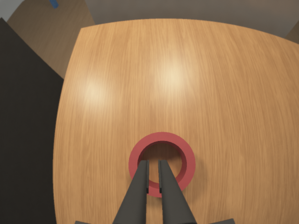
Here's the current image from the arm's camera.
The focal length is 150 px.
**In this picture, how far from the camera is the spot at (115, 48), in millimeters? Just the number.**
339

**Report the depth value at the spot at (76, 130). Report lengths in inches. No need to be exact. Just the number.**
11

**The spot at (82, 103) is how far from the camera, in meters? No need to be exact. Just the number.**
0.30

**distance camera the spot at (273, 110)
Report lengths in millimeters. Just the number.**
271

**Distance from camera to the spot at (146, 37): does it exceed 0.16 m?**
yes

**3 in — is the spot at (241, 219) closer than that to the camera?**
no

